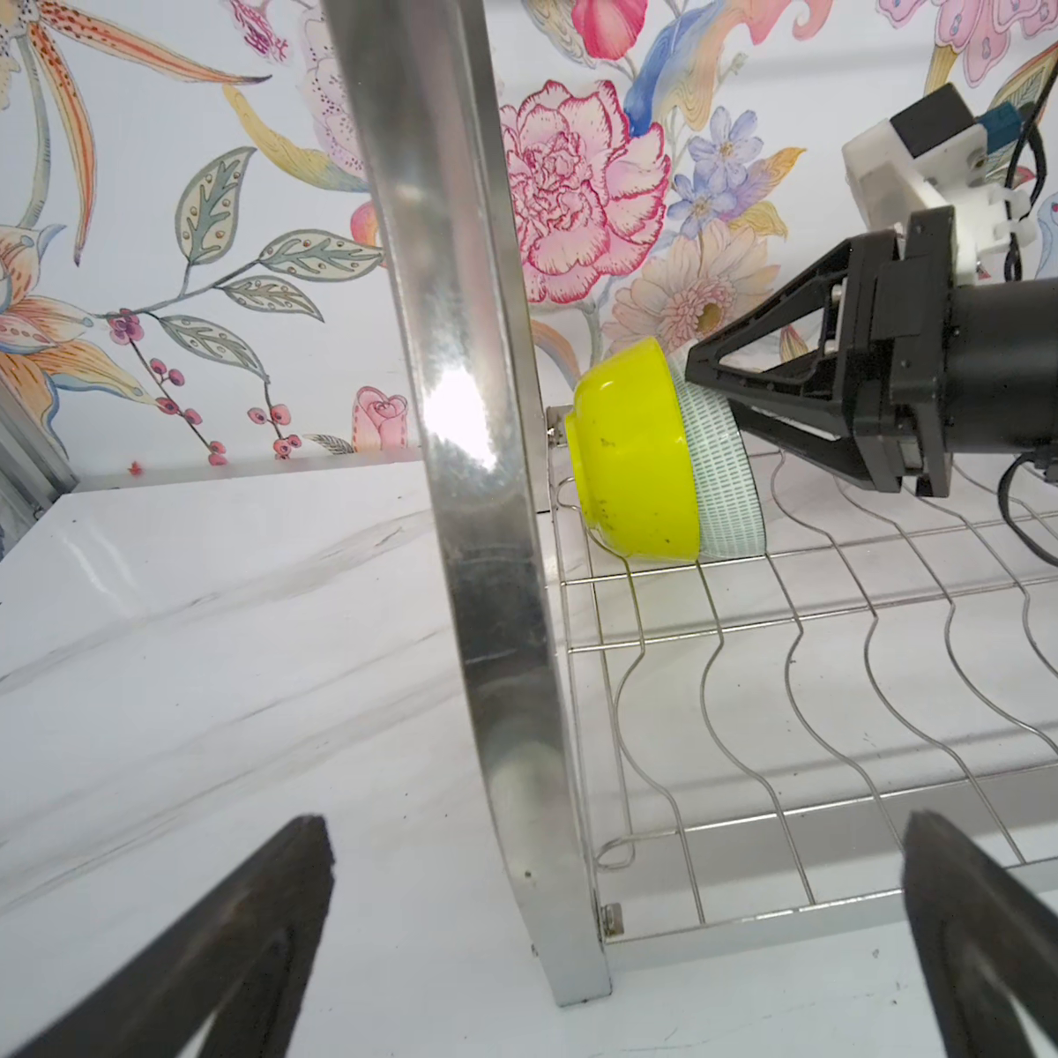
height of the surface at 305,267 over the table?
Around 12.5 cm
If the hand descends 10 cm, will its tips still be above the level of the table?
Yes
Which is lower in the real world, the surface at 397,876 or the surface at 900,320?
The surface at 397,876
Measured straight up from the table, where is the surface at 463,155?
Around 24.6 cm
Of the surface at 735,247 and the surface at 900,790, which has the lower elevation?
The surface at 900,790
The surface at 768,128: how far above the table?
Around 18.4 cm
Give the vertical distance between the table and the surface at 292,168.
Around 18.3 cm
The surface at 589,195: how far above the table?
Around 15.4 cm
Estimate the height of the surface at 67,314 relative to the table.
Around 10.9 cm
